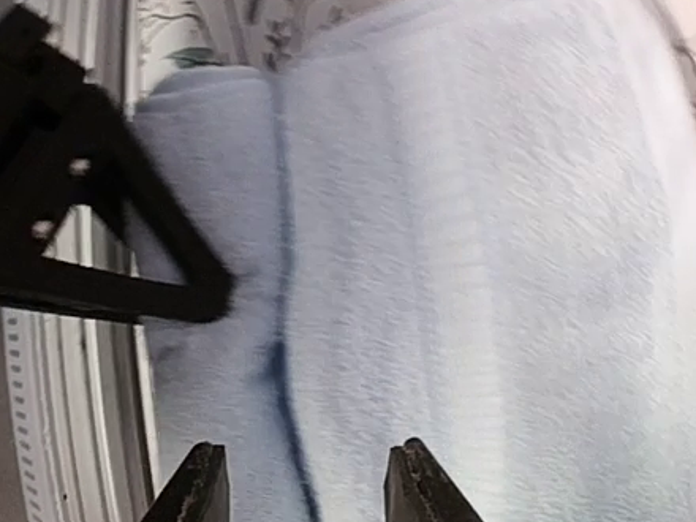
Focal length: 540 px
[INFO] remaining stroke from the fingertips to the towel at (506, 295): 4.8 cm
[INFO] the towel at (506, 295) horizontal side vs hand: Right
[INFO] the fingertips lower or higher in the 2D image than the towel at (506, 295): Lower
